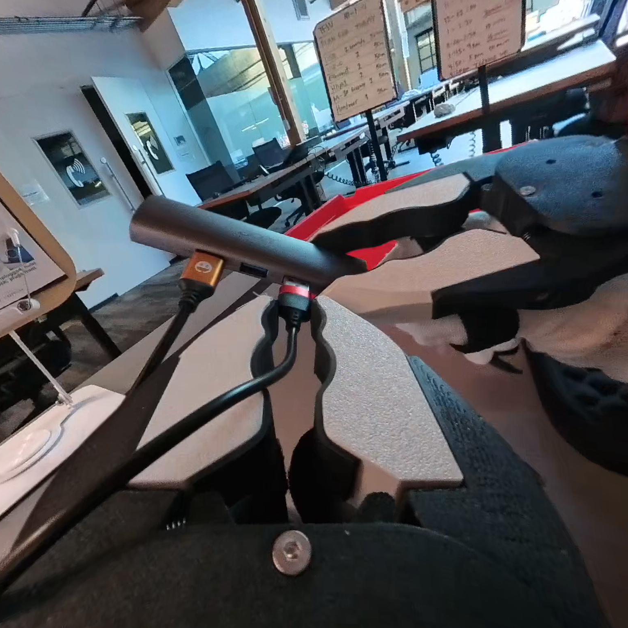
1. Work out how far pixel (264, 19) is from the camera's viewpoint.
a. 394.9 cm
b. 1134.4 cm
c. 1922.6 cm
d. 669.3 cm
a
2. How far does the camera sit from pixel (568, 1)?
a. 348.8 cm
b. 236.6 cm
a
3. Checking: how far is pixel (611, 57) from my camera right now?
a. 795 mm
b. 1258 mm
b
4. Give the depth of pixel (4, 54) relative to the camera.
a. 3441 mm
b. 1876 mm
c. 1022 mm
a
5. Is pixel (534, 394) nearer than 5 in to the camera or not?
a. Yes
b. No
b
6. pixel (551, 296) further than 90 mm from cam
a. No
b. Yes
b
